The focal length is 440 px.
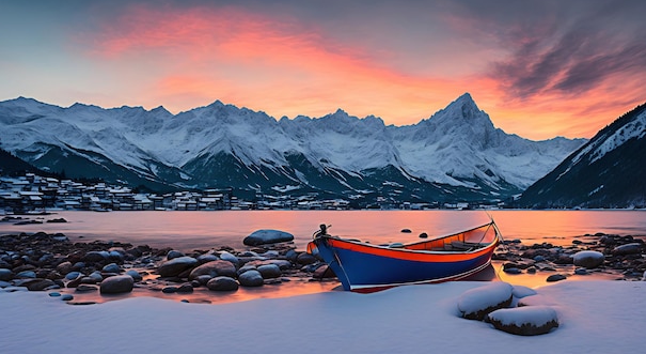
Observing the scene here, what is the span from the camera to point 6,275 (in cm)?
2110

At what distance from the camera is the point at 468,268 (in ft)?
74.8

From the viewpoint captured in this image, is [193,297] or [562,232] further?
[562,232]

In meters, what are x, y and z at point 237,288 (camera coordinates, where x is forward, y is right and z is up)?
(20.34, -3.92, -5.11)

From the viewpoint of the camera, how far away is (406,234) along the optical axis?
224 feet

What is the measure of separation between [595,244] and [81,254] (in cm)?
4774

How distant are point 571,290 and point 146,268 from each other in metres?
22.8

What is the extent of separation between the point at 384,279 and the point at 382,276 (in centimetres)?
20

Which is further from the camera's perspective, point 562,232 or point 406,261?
point 562,232

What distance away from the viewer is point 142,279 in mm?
22796

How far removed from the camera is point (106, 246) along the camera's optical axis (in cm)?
4092

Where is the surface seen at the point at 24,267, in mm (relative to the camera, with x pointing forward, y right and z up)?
(23587, -15873, -4834)

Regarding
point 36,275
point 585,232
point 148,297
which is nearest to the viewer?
point 148,297

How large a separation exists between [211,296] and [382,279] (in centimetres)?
722

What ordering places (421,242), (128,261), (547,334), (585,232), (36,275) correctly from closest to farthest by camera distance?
(547,334) < (36,275) < (421,242) < (128,261) < (585,232)

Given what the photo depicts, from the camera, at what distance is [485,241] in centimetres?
3803

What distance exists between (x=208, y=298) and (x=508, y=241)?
42382 mm

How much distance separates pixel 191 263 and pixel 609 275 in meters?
23.0

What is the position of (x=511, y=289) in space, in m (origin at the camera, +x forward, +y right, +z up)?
(14.67, 6.28, -3.74)

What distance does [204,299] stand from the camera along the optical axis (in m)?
18.0

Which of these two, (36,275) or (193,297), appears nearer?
(193,297)

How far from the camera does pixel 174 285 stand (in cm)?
2142

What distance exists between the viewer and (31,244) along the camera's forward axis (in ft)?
136
